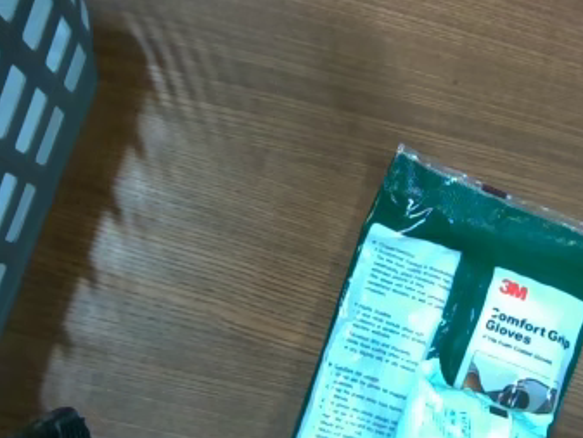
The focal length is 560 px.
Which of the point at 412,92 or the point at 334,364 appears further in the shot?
the point at 412,92

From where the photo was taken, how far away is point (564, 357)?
0.924 feet

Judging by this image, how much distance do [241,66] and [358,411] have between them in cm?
20.0

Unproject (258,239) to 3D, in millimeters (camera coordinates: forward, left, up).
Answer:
(313, 17, -12)

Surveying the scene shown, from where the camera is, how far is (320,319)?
1.000ft

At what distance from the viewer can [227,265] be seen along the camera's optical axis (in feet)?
1.02

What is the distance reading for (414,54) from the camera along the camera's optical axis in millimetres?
328

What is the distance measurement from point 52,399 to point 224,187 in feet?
0.45

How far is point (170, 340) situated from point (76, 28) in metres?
0.15

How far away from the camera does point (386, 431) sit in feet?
0.91

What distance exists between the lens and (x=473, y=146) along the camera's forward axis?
0.32 metres

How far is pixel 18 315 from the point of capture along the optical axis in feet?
1.02

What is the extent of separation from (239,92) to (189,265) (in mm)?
100

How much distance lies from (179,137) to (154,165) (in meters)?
0.02

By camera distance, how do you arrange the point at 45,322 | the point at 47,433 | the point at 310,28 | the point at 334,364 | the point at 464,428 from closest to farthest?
1. the point at 47,433
2. the point at 464,428
3. the point at 334,364
4. the point at 45,322
5. the point at 310,28

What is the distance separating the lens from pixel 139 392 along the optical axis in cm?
30.3

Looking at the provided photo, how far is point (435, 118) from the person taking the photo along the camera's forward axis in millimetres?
321

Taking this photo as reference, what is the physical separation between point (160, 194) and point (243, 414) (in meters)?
0.12

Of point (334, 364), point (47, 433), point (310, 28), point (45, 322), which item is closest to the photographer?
point (47, 433)

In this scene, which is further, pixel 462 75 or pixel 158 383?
pixel 462 75

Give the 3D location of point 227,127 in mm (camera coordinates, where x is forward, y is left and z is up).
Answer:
(324, 34, 51)

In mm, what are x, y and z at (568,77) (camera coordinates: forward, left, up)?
(323, -168, 87)

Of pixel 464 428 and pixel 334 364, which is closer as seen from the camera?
pixel 464 428
